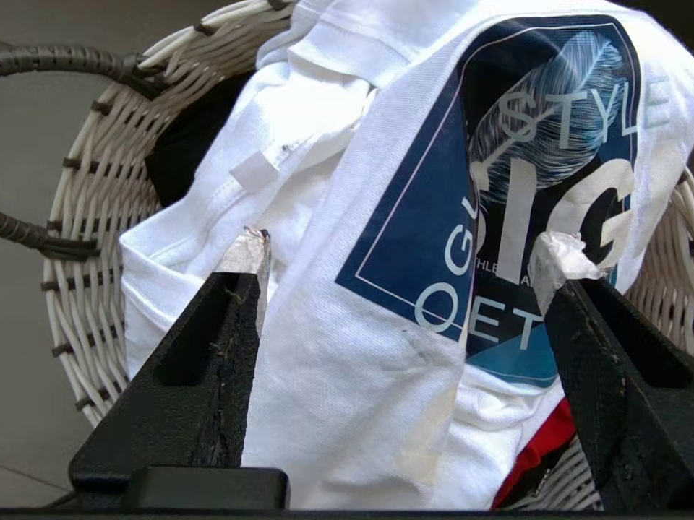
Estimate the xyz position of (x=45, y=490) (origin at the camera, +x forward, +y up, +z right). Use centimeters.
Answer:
(68.9, -33.8, -44.0)

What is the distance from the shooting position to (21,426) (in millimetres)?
674

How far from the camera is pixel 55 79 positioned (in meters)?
0.569

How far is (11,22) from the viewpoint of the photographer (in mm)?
570

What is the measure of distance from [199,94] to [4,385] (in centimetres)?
61.4

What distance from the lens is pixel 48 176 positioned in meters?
0.596

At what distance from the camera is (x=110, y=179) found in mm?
288

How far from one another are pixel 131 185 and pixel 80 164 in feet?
0.123

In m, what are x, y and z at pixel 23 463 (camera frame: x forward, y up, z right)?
(0.689, -0.297, -0.472)

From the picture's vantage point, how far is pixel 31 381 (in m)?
0.655

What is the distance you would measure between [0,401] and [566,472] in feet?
2.430

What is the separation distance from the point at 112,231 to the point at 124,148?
55mm

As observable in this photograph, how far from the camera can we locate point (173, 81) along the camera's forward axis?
0.849 ft

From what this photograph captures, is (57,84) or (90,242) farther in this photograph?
(57,84)

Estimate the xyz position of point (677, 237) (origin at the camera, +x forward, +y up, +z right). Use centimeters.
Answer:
(22.4, 1.1, 16.4)

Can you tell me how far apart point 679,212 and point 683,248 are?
0.018 metres

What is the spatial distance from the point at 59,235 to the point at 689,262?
0.341 m

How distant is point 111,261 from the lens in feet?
1.003

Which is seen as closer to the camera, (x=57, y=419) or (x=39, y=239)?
(x=39, y=239)

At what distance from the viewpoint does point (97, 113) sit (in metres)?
0.254
